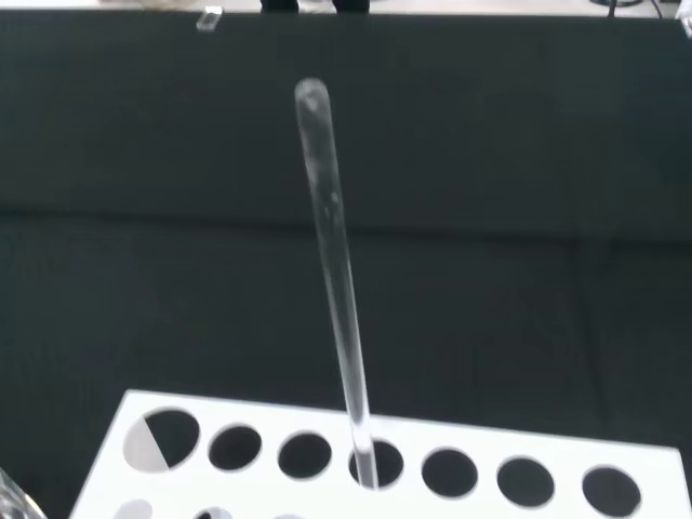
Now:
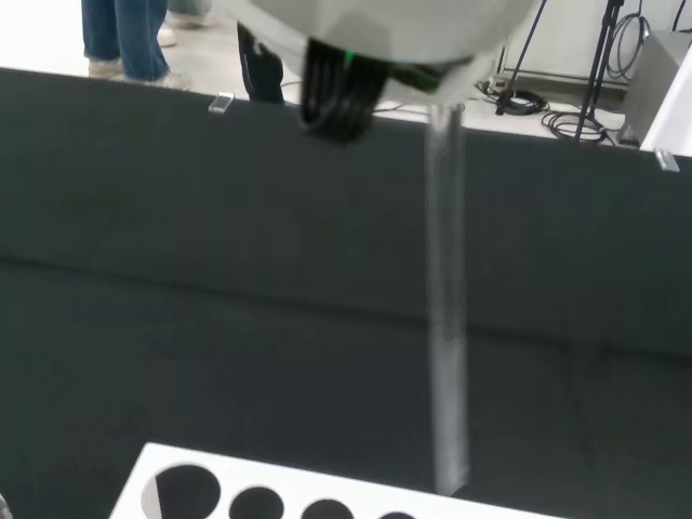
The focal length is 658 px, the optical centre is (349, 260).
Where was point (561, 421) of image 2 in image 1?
[566, 323]
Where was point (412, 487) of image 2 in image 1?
[412, 402]
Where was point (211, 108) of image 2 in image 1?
[199, 26]
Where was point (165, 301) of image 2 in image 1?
[163, 237]
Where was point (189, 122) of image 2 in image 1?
[178, 44]
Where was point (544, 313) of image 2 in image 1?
[552, 211]
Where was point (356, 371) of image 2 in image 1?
[355, 291]
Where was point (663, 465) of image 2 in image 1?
[673, 360]
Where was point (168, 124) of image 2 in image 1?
[156, 49]
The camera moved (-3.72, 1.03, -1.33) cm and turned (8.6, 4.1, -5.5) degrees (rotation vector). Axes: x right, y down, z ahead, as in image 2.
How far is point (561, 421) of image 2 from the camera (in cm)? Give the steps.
Match in image 1: (566, 323)
Lens distortion: small
Without the rotation = (566, 323) rotated by (-8.6, -4.1, 5.5) degrees = (508, 441)
Parallax in x = 508 - 561 = -53 px
Pixels from centre = 508 - 349 = 159 px
Depth = (focal length · move right - pixels from centre · move ahead) / parallax = (658 · (-3.72) - 159 · (-1.33)) / (-53) = (-2447.76 - (-211.47)) / (-53) = -2236.29 / (-53) = 42.2 cm
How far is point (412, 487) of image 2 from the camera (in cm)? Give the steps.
Match in image 1: (412, 402)
Lens distortion: small
Without the rotation = (412, 402) rotated by (-8.6, -4.1, 5.5) degrees = (347, 512)
Parallax in x = 347 - 412 = -65 px
Pixels from centre = 347 - 349 = -2 px
Depth = (focal length · move right - pixels from centre · move ahead) / parallax = (658 · (-3.72) - (-2) · (-1.33)) / (-65) = (-2447.76 - 2.66) / (-65) = -2450.42 / (-65) = 37.7 cm
